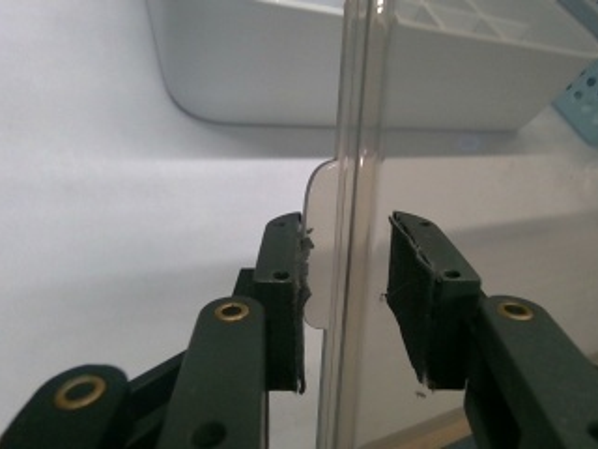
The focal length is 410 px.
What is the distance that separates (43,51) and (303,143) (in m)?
0.15

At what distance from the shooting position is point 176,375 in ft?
0.22

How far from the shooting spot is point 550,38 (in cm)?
32.5

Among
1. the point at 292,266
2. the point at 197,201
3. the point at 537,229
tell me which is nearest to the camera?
the point at 292,266

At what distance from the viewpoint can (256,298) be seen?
76 millimetres

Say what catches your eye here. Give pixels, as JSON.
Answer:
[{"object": "lid", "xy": [357, 188]}]

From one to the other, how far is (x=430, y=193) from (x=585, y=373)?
21.3 cm

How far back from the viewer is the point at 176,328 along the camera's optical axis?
15.9 centimetres

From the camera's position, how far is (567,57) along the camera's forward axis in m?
0.27

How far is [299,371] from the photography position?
0.08 m

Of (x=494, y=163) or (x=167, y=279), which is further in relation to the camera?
(x=494, y=163)

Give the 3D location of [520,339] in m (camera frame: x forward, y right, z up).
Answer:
(0.062, 0.034, -0.018)

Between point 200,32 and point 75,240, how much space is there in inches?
4.14

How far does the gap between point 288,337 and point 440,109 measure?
0.24 metres

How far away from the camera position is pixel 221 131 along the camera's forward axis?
22.8cm

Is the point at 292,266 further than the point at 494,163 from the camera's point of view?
No

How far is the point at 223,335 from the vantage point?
6.4 centimetres

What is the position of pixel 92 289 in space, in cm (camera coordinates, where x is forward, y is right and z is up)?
(15.8, -8.0, -2.5)
